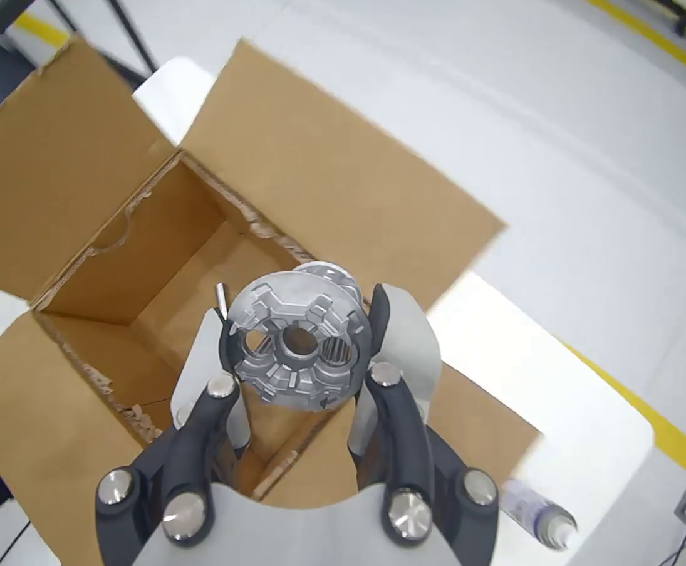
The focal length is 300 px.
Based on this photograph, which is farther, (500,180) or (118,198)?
(500,180)

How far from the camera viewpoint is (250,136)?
0.953 feet

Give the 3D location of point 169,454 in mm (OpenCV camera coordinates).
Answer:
(-41, 41, 67)

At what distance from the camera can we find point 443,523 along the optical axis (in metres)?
0.068

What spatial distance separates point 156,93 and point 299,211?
0.454 meters

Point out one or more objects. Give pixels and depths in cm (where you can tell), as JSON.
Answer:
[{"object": "round metal wheel", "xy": [294, 348]}, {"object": "small pale bottle", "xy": [535, 516], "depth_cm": 32.9}]

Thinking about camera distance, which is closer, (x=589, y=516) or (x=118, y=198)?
(x=118, y=198)

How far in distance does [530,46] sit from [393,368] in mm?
1783

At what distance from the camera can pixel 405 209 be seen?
272 millimetres

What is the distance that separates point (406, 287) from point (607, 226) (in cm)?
127.9

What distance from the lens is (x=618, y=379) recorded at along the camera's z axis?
1038 millimetres

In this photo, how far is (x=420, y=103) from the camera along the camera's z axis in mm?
1213

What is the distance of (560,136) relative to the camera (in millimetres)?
1217

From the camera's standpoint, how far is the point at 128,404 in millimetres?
272

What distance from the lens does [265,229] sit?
0.303 metres

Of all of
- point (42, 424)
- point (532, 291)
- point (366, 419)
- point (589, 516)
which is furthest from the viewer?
point (532, 291)

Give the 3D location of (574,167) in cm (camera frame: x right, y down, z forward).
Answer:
(87.3, -43.6, 119.2)

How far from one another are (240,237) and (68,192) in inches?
8.67
